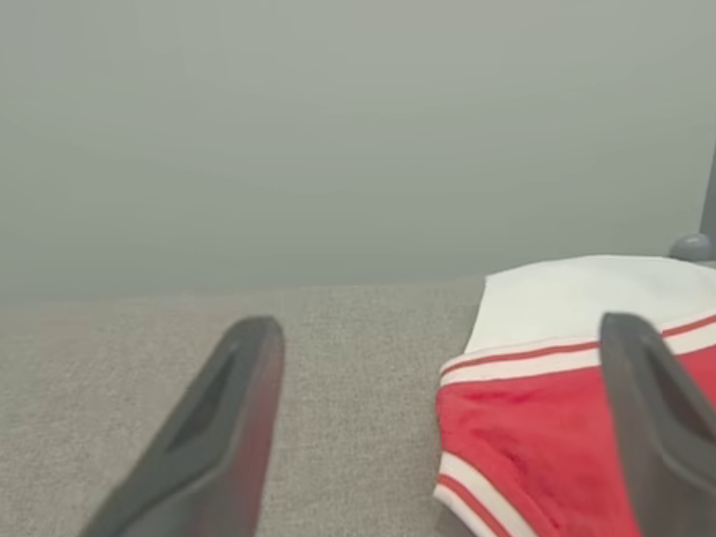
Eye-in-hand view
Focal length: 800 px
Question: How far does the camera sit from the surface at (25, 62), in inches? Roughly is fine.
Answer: ~24 inches

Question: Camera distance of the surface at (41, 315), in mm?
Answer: ~413 millimeters

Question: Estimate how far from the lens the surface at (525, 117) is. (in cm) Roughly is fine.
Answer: ~65 centimeters

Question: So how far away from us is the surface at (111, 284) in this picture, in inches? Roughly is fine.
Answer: ~27 inches

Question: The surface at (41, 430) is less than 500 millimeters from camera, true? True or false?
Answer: True

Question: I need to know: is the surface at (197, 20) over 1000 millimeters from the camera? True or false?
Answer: False

